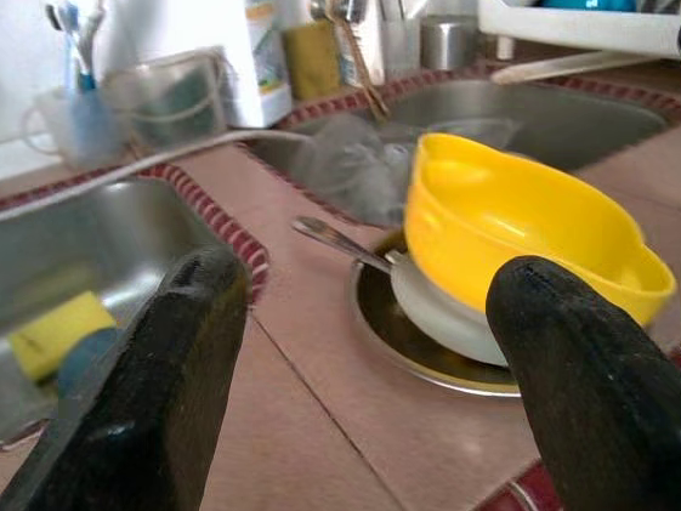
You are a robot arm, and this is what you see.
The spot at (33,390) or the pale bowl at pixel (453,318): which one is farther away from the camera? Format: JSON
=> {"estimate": "spot at (33,390)"}
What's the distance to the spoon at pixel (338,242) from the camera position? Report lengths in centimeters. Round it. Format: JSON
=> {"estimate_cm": 29}
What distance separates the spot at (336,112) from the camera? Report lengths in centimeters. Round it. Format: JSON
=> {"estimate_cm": 63}
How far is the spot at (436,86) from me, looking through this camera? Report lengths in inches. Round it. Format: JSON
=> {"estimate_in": 27}
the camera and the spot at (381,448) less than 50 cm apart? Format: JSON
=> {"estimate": true}
